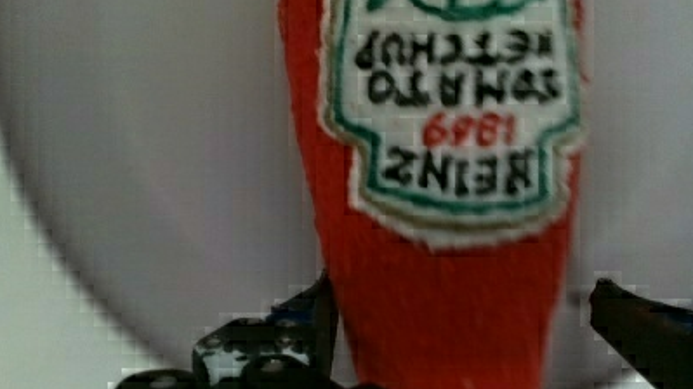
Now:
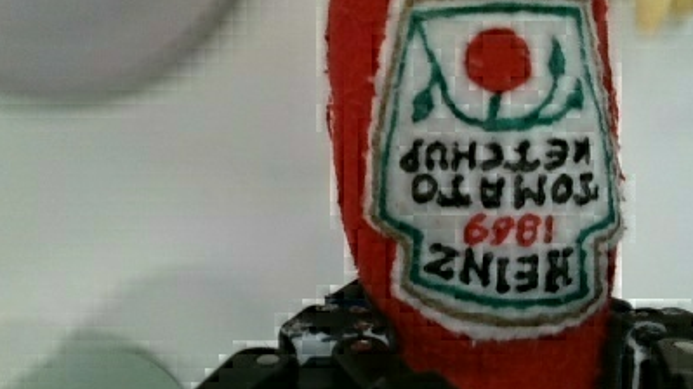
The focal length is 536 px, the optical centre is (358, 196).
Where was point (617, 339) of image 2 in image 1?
on the gripper
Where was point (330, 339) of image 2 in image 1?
on the gripper
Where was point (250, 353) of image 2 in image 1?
on the gripper
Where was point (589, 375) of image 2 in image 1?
on the gripper
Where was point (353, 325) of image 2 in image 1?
on the gripper
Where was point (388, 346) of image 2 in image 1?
on the gripper
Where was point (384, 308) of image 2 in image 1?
on the gripper
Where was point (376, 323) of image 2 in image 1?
on the gripper
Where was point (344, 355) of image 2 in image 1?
on the gripper
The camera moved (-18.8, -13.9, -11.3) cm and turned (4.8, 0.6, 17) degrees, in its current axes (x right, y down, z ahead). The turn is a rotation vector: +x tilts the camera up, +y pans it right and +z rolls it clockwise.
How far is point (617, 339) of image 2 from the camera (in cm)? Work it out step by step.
In image 1: it moves with the camera, so can't triangulate
Depth ≈ 12.5 cm
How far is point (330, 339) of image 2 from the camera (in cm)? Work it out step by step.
In image 1: it moves with the camera, so can't triangulate
Depth ≈ 11.4 cm
